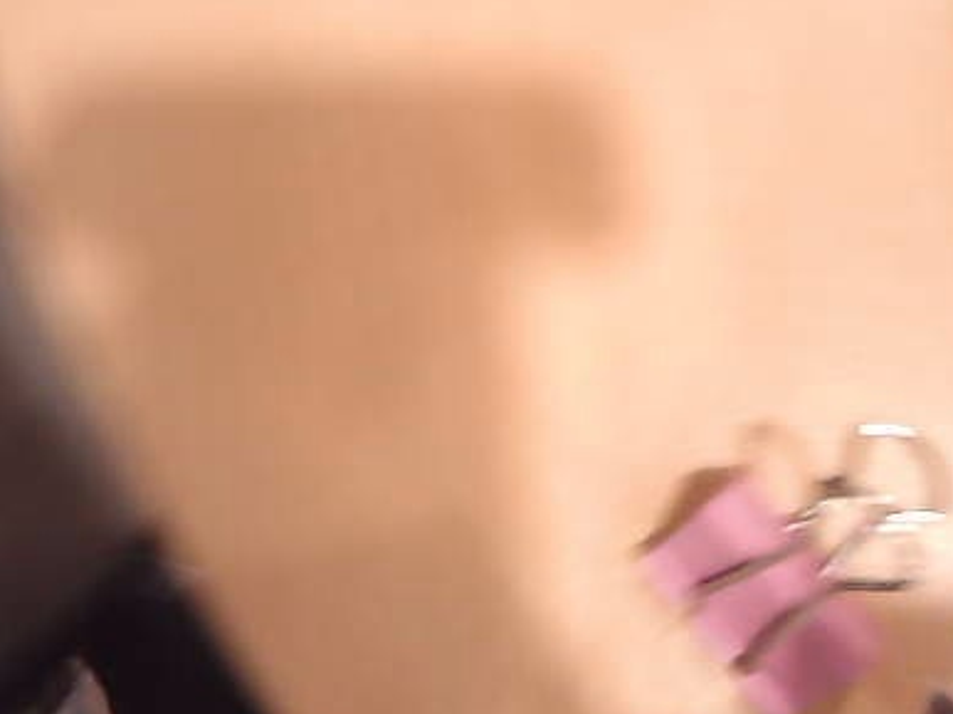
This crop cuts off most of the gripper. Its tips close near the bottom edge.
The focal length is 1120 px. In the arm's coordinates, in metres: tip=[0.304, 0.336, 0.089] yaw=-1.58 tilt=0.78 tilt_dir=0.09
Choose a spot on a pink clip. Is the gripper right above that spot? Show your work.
Pink clip: pixel (801, 638)
Where the gripper would land: (574, 642)
Gap right in the picture ≈ 0.028 m
Gap up in the picture ≈ 0.001 m
Picture right, in the arm's axes = (cos(yaw), sin(yaw)) = (cos(-1.58), sin(-1.58)) = (-0.009, -1.000)
Picture up, in the arm's axes = (-sin(yaw), cos(yaw)) = (1.000, -0.009)
Move = gap right * picture right + gap up * picture up = 0.028 * (-0.009, -1.000) + 0.001 * (1.000, -0.009) = (0.001, -0.028) m
Goal = tip + move = (0.304, 0.336) + (0.001, -0.028) = (0.305, 0.308) m
Distance to move = sqrt(0.001^2 + (-0.028)^2) = 0.028 m
Lined up (within 0.02 m)? 0.028 >= 0.02, so no
